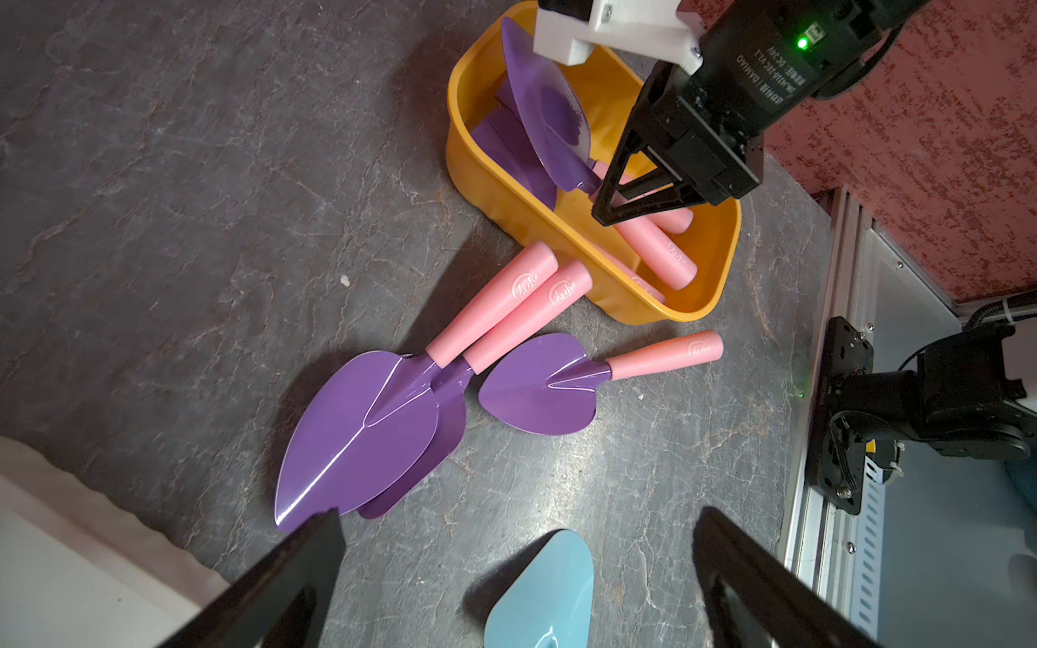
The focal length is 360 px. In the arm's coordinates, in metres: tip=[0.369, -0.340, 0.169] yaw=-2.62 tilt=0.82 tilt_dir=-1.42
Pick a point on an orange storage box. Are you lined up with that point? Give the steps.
Orange storage box: at (505, 207)
Going straight down, the gripper lands at: (429, 474)
Error right in the image ~ 0.038 m
Error up in the image ~ 0.167 m
Image right, in the arm's axes = (cos(yaw), sin(yaw)) = (cos(-2.62), sin(-2.62)) = (-0.867, -0.498)
Image up, in the arm's axes = (-sin(yaw), cos(yaw)) = (0.498, -0.867)
Move = error right * image right + error up * image up = 0.038 * (-0.867, -0.498) + 0.167 * (0.498, -0.867) = (0.050, -0.164) m
Target = tip + move = (0.369, -0.340) + (0.050, -0.164) = (0.419, -0.504) m
Distance to move = sqrt(0.050**2 + (-0.164)**2) = 0.171 m
Lined up (within 0.02 m)? 0.171 >= 0.02, so no
